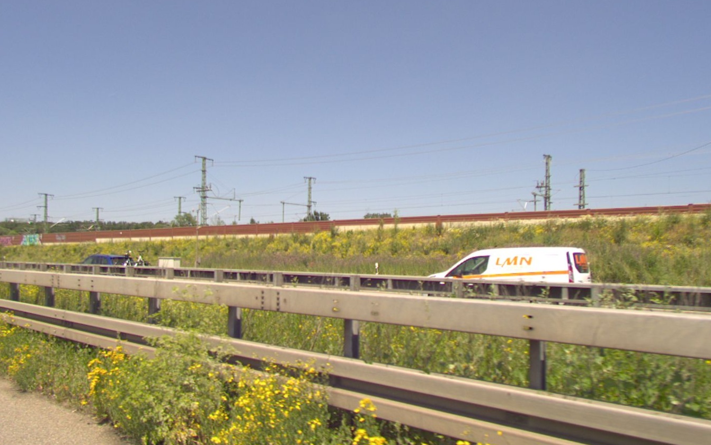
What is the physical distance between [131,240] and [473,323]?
62472 mm

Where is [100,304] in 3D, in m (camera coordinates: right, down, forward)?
(-4.04, 1.26, 8.03)

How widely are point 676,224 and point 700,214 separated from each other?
229cm

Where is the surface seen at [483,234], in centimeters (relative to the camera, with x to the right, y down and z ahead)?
(798, 74, 3385)

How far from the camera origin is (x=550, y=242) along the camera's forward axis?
30047mm

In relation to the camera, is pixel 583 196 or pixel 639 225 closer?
pixel 639 225

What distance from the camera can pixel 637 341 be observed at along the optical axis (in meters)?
2.56

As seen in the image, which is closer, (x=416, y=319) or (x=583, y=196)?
(x=416, y=319)

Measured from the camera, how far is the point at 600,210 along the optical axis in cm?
3230

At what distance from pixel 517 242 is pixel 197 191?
53.2 meters

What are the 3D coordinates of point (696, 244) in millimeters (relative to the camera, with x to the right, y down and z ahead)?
(15940, 1027, 26196)

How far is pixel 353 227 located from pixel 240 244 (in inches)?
461

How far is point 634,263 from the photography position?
13.0 metres

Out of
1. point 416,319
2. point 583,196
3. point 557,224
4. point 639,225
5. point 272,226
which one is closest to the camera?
point 416,319

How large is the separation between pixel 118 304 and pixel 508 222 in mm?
30563

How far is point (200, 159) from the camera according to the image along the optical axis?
244 feet

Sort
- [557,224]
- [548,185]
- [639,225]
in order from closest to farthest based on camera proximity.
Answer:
[639,225]
[557,224]
[548,185]

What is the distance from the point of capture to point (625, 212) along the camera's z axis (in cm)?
3145

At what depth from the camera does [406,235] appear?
37811 millimetres

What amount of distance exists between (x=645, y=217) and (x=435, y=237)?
12.4 m

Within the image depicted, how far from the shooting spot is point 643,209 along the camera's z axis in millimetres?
30943

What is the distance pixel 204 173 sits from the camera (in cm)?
7457

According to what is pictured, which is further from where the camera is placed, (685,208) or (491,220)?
(491,220)
